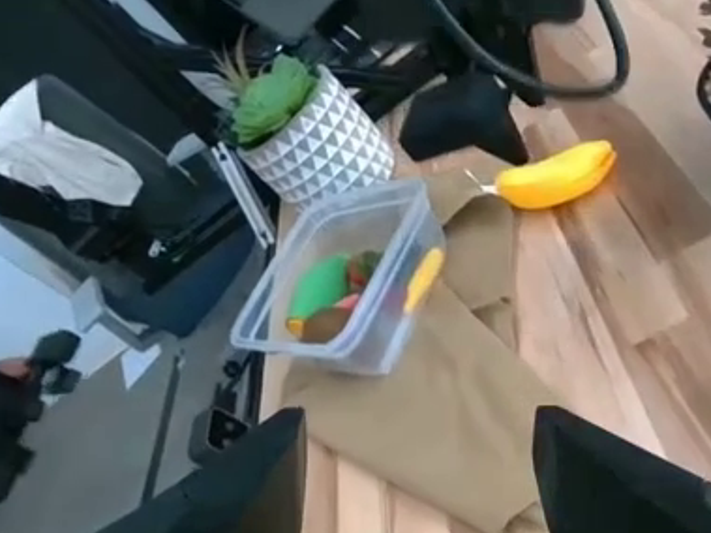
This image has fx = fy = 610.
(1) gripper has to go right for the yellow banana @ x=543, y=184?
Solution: Yes
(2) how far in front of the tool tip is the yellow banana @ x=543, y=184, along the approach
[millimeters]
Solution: 373 mm
